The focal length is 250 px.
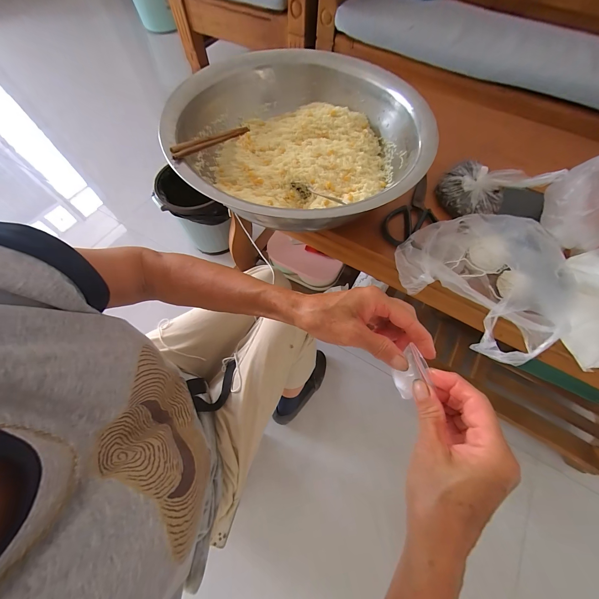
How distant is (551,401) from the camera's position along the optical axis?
686mm

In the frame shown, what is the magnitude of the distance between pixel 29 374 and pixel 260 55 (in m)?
0.61

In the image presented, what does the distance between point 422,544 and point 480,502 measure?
0.04 m

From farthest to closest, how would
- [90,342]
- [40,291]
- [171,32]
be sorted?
[171,32] > [90,342] > [40,291]

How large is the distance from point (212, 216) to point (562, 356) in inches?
32.36

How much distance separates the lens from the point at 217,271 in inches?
10.58

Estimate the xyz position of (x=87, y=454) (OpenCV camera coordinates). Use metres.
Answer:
(-0.168, 0.122, 0.202)

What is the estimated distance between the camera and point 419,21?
0.87m

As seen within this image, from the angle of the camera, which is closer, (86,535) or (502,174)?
(86,535)

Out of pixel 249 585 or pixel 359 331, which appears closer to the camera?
pixel 359 331

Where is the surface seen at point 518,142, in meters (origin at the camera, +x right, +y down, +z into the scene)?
(0.497, -0.356, 0.578)

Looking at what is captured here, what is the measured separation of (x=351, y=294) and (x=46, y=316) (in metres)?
0.24

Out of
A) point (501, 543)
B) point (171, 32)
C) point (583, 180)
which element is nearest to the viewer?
point (583, 180)

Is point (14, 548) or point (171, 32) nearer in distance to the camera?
point (14, 548)

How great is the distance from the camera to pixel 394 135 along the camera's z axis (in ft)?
1.52

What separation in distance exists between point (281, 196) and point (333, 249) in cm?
13.0

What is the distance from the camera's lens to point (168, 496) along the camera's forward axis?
20.6 cm

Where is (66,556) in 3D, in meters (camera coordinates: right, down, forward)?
(-0.131, 0.145, 0.143)

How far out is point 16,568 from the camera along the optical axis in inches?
5.30

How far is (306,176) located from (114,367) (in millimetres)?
388

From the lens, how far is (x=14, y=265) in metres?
0.18

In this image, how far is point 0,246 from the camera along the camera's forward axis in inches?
7.10

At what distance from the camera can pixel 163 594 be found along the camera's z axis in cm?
17.9
